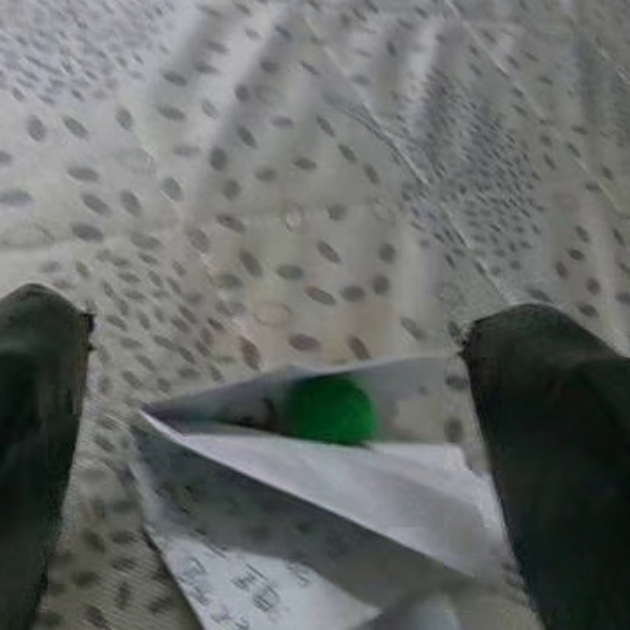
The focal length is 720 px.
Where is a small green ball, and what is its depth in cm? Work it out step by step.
Location: (328, 409)
Edges: (280, 410), (372, 410)
Apparent size = 372 - 280 = 92 px
Real size ~ 2.1 cm
Distance = focal length * real size / apparent size = 720 * 2.1 / 92 = 16.4 cm
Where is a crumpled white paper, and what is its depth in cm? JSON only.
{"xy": [315, 496], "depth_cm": 13.4}
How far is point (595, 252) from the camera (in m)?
0.26
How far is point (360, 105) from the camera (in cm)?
25.8
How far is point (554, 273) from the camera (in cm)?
24.3
